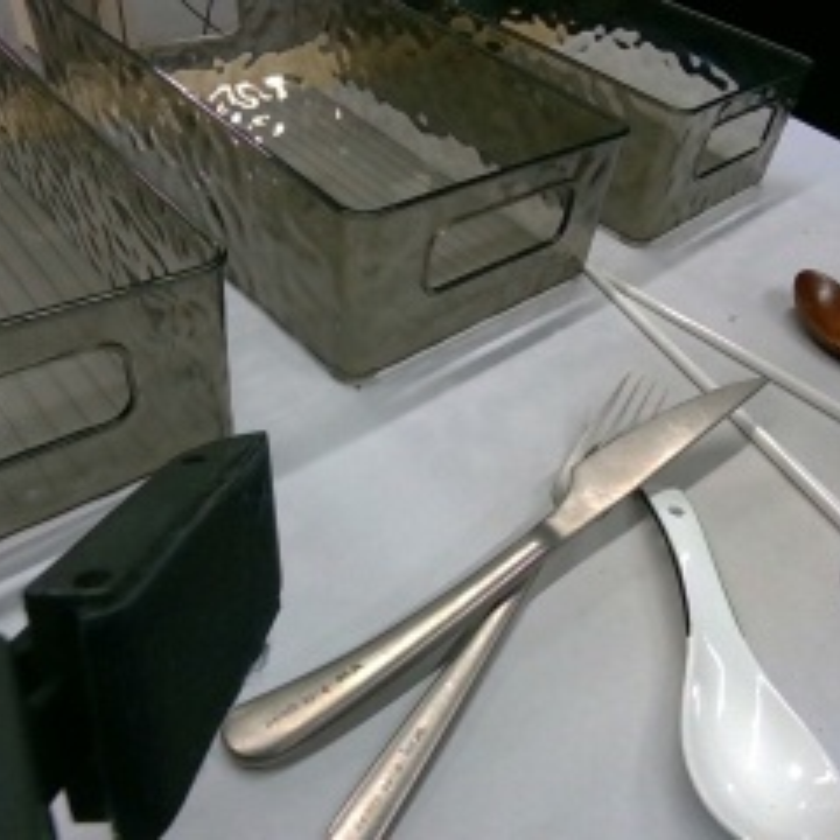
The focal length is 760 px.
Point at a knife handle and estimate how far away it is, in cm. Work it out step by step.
Pixel: (285, 715)
Endpoints: (233, 750), (533, 569)
Size in pixels = √((533 − 233)² + (750 − 569)²) = 350 px
Real size ≈ 10.0 cm
Depth = focal length × real size ÷ size in pixels = 760 × 10.0 ÷ 350 = 21.7 cm
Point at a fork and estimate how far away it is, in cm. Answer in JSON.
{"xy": [404, 750], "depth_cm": 20.2}
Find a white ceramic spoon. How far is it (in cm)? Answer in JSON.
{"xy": [764, 775], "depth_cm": 20.1}
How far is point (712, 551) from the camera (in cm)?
27.2
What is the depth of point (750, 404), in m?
0.334
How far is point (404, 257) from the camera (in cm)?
27.6
